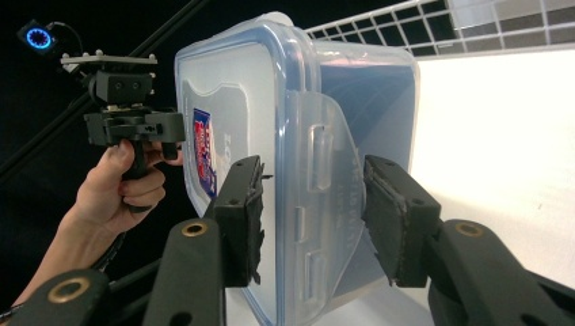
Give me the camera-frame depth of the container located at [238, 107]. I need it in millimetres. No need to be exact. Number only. 159
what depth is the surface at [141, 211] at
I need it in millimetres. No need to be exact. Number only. 324
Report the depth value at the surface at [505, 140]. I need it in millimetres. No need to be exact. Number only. 376
